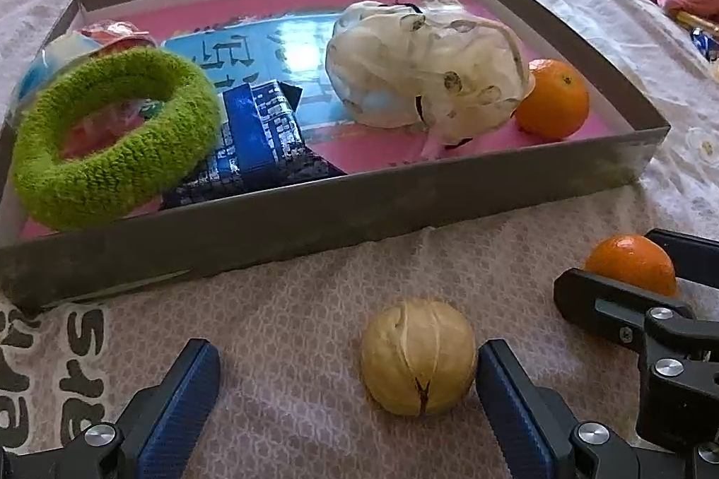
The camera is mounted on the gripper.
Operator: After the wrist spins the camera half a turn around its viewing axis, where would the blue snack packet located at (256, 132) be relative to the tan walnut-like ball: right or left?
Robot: right
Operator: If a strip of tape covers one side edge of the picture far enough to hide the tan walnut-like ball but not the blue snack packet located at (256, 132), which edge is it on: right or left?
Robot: right
